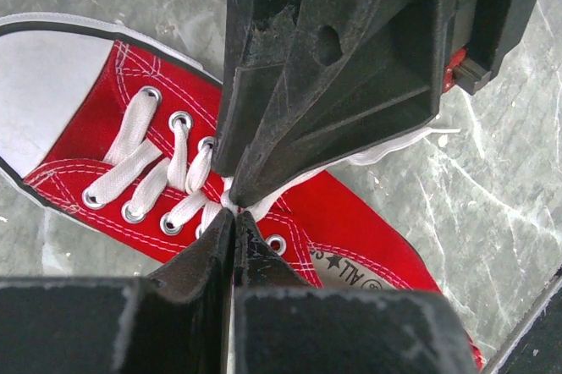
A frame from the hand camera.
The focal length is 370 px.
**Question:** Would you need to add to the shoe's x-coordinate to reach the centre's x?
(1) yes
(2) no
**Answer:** (1) yes

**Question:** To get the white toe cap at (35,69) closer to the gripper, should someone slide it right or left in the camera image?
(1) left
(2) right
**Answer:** (2) right

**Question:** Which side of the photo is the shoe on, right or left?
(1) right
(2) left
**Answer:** (2) left

